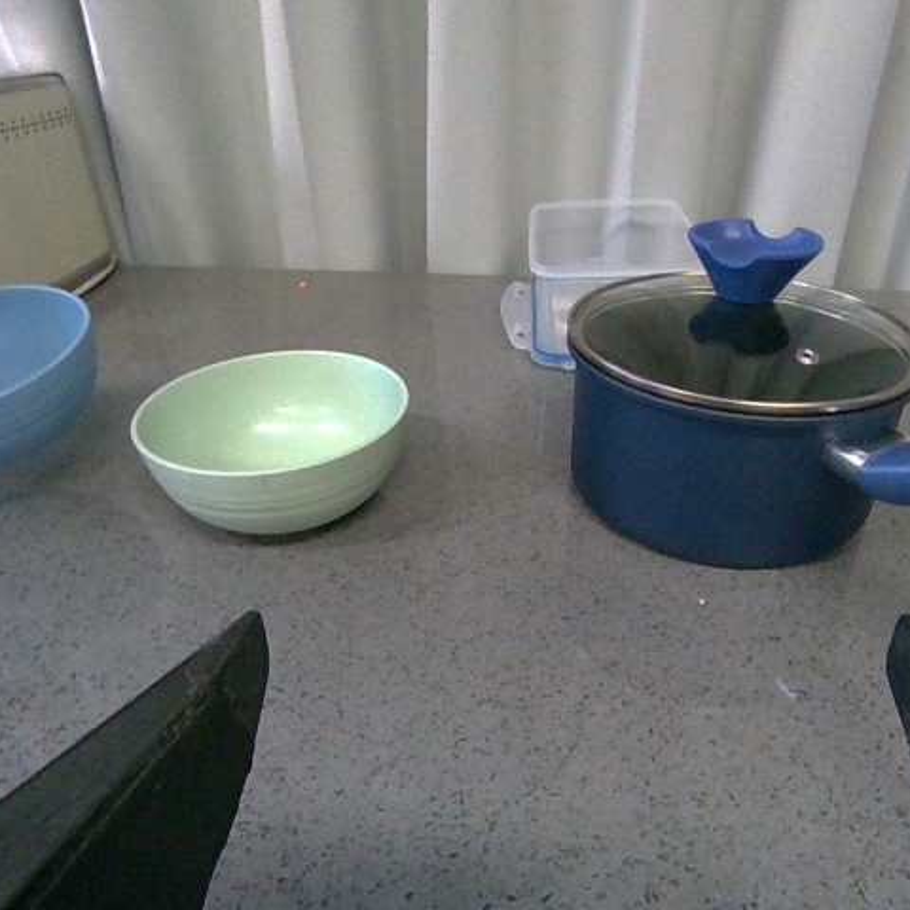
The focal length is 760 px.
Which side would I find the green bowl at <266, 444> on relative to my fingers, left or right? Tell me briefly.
Left, no doubt.
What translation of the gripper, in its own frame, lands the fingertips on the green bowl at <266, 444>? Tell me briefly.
You'd move 14.3 cm left, 13.6 cm down and 30.1 cm forward.
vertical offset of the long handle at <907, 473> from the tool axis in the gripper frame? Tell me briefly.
Go 7.4 cm down.
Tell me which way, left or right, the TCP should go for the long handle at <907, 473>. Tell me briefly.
Should be right.
